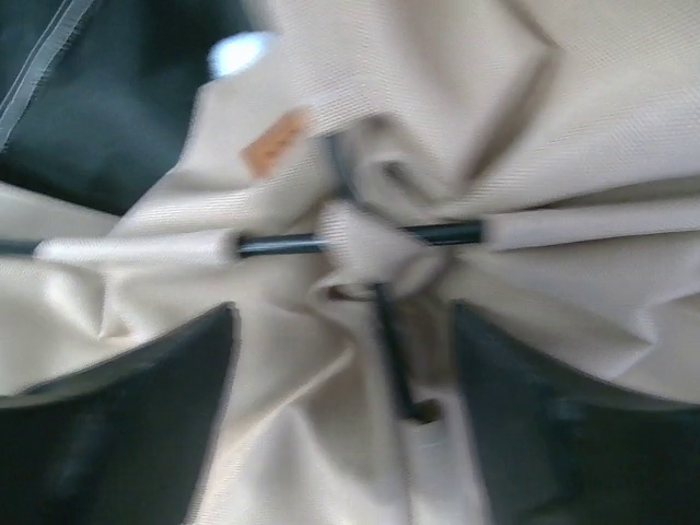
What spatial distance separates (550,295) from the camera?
0.119 metres

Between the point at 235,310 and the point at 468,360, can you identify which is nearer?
the point at 468,360

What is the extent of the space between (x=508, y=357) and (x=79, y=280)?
17.7 cm

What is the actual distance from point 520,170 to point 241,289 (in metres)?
0.097

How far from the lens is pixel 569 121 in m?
0.098

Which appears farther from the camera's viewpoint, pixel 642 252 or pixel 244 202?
pixel 244 202

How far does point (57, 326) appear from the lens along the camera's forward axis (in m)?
0.186

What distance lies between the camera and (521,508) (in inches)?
3.24

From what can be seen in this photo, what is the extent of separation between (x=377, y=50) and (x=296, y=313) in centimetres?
8.6

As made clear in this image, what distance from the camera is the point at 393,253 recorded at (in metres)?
0.117

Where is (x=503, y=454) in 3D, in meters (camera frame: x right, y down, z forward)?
(0.031, 0.042, 0.092)

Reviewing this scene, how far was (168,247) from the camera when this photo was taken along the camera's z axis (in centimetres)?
13.6

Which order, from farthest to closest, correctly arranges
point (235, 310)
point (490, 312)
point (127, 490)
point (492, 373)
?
point (235, 310), point (490, 312), point (492, 373), point (127, 490)

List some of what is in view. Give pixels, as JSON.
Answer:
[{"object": "orange label", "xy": [273, 142]}]

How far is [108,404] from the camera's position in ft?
0.239

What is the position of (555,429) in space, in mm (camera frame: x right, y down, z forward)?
(31, 27, 68)

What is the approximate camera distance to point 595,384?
3.18 inches

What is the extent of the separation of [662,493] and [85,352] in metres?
0.206
